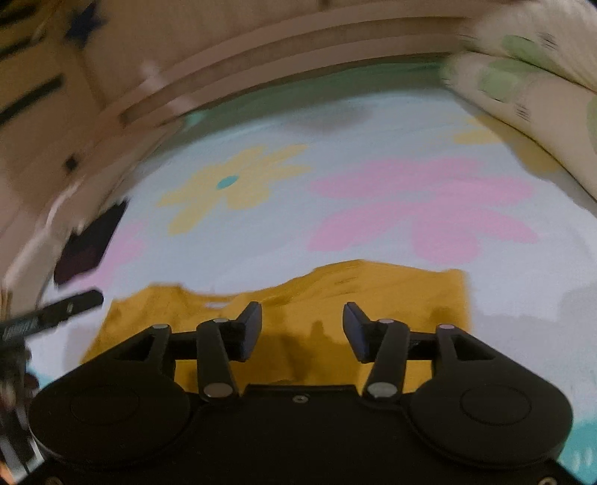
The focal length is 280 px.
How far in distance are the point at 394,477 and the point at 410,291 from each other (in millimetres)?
203

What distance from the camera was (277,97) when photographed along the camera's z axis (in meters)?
0.722

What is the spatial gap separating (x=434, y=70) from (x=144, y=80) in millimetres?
927

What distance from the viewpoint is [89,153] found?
0.775m

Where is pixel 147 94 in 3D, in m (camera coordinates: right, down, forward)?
(-0.554, -0.544, 0.748)

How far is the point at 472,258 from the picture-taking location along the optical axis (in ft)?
0.745

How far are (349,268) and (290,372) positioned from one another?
10.9 cm

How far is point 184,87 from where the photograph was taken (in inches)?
29.55

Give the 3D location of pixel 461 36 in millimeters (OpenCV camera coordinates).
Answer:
(350, -476, 406)

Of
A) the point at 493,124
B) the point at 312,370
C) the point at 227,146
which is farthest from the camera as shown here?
the point at 227,146

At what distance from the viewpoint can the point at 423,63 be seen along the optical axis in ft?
2.093

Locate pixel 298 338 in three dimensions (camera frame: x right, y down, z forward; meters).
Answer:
(-0.006, 0.074, 0.225)

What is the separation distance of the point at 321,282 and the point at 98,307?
359mm

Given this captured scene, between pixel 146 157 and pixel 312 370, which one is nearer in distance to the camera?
pixel 312 370

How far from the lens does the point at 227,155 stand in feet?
1.815

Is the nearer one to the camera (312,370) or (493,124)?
(312,370)

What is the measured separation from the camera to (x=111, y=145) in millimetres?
785

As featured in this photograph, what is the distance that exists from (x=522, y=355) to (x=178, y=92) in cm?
105.3

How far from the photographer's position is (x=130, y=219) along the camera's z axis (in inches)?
20.12

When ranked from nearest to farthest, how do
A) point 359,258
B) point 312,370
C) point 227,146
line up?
point 312,370 → point 359,258 → point 227,146

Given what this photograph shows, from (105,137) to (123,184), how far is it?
14.54 inches

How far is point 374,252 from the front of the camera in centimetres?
26.8

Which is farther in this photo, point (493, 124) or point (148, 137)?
point (148, 137)
